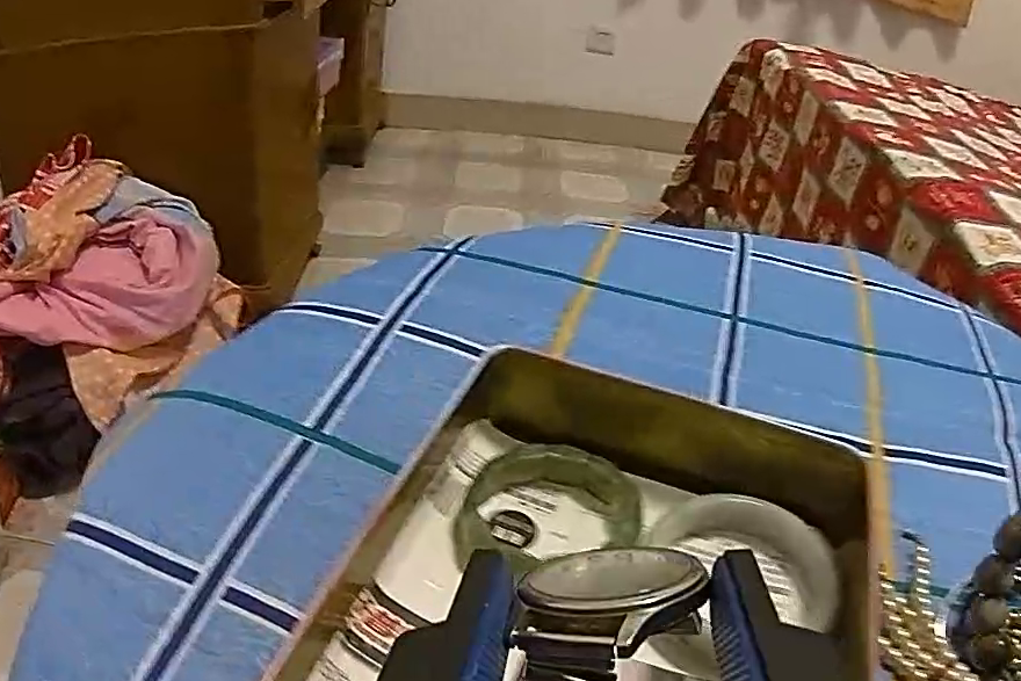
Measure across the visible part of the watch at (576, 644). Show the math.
Actual size ≈ 2.2 cm
Endpoints: (517, 595), (617, 678)
Size in the image = √((617 − 517)² + (678 − 595)²) = 130 px
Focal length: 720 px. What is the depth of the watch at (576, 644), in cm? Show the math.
Depth = focal length × actual size / size in the image = 720 × 2.2 / 130 = 12.2 cm
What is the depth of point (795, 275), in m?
0.428
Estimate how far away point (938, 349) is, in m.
0.390
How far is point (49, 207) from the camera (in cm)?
77.7
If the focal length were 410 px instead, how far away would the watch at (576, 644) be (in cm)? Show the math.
Depth = focal length × actual size / size in the image = 410 × 2.2 / 130 = 6.9 cm
